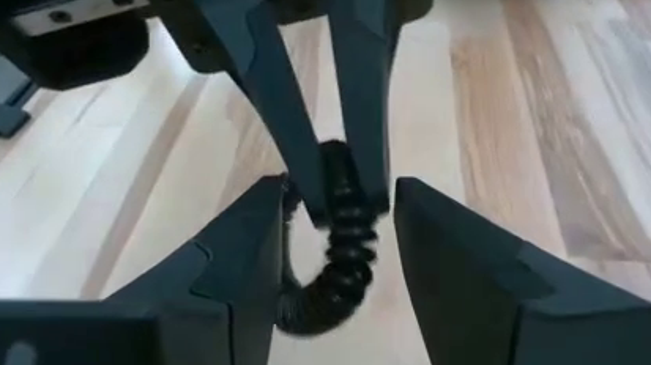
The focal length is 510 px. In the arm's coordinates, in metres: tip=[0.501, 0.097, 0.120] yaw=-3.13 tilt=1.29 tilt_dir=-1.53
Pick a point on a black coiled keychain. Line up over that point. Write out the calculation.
Black coiled keychain: at (342, 290)
Spot straight below the gripper: (339, 194)
Offset right in the image ~ 0.000 m
Offset up in the image ~ -0.019 m
Image right, in the arm's axes = (cos(yaw), sin(yaw)) = (cos(-3.13), sin(-3.13)) = (-1.000, -0.012)
Image up, in the arm's axes = (-sin(yaw), cos(yaw)) = (0.012, -1.000)
Move = offset right * image right + offset up * image up = 0.000 * (-1.000, -0.012) + (-0.019) * (0.012, -1.000) = (0.000, 0.019) m
New position = tip + move = (0.501, 0.097) + (0.000, 0.019) = (0.501, 0.116) m
Length of the move = sqrt(0.000**2 + 0.019**2) = 0.019 m
Lined up already (within 0.02 m)? 0.019 < 0.02, so yes
